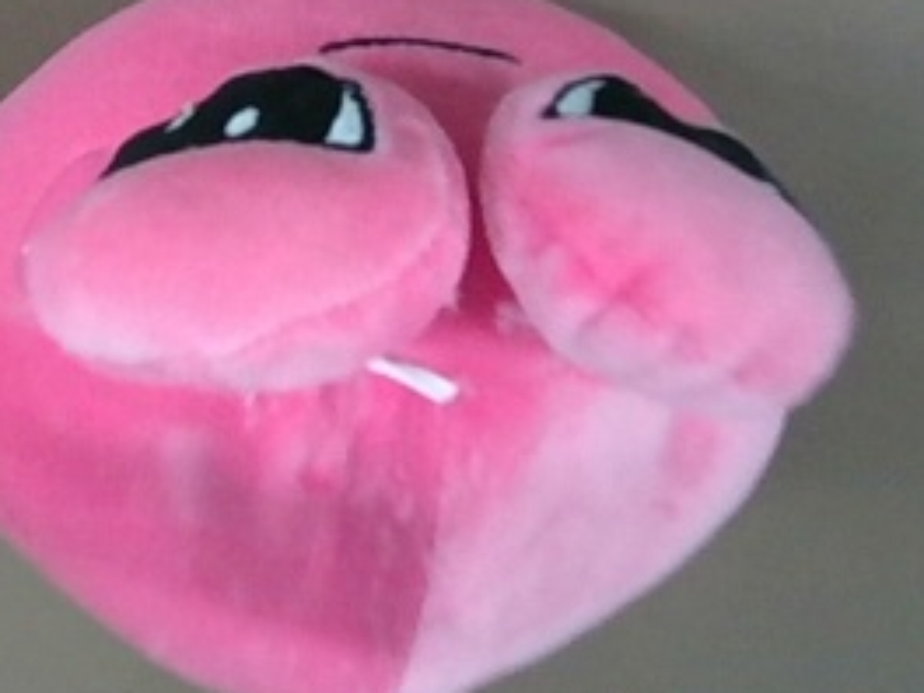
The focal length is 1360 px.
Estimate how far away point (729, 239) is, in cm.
17.3
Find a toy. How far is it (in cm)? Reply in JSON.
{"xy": [365, 323], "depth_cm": 16.9}
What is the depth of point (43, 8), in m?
0.33
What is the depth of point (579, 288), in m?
0.18
